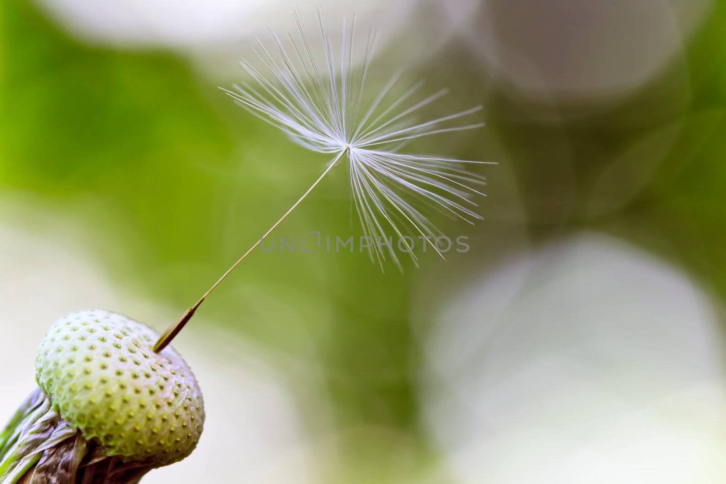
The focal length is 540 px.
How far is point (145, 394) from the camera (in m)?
0.015
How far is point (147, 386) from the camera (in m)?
0.016
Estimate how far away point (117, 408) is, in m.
0.015
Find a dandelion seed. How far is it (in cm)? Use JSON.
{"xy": [355, 137], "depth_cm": 2.3}
